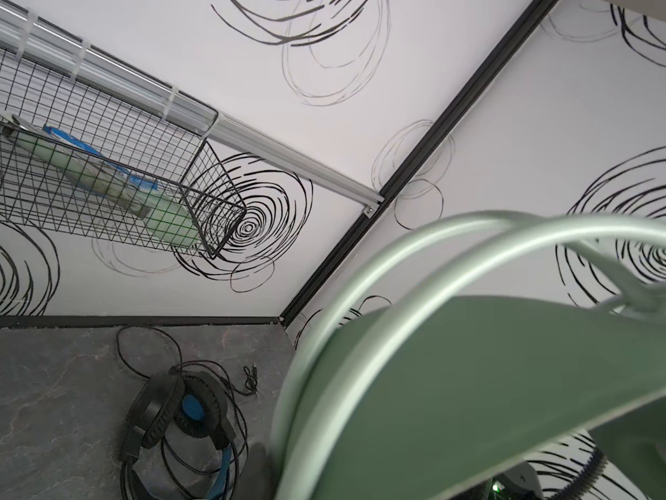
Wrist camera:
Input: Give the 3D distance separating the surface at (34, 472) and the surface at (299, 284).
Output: approx. 68.4 cm
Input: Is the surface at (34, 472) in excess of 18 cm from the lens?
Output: yes
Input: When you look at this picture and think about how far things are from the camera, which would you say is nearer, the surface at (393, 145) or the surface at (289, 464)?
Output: the surface at (289, 464)
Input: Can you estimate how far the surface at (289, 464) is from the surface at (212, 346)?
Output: approx. 77.0 cm
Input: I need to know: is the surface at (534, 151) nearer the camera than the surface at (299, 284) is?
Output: yes
